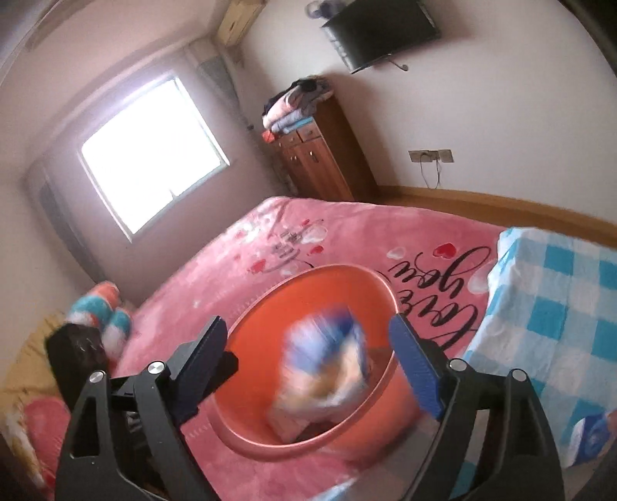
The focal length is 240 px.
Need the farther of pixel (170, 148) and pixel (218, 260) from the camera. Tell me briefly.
Pixel (170, 148) is further.
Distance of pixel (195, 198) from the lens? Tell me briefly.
Approximately 7.5 feet.
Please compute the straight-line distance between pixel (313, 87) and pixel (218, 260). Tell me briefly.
Around 4.5 feet, point to point.
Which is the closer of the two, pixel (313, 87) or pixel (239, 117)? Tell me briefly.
Pixel (313, 87) is closer.
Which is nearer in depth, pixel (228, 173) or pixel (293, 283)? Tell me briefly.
Going with pixel (293, 283).
